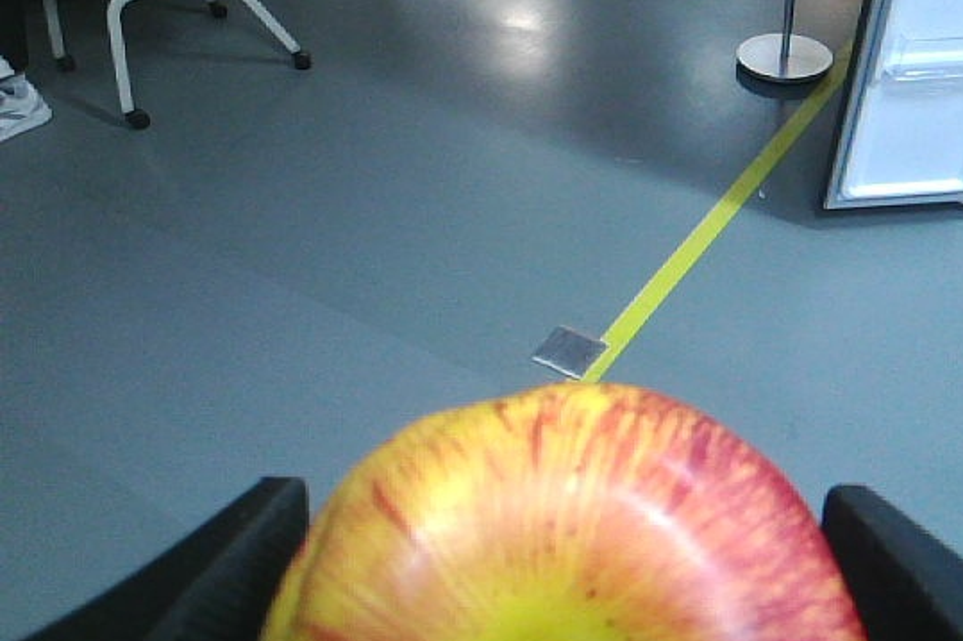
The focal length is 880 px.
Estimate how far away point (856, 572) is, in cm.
10.5
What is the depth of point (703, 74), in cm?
260.0
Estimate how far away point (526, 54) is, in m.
2.72
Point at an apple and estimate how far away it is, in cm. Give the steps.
Location: (565, 584)
Endpoints: (283, 582), (842, 582)
Span in pixels = 842 − 283 = 559 px
Actual span ≈ 6.2 cm
Depth = focal length × actual span ÷ span in pixels = 880 × 6.2 ÷ 559 = 9.8 cm
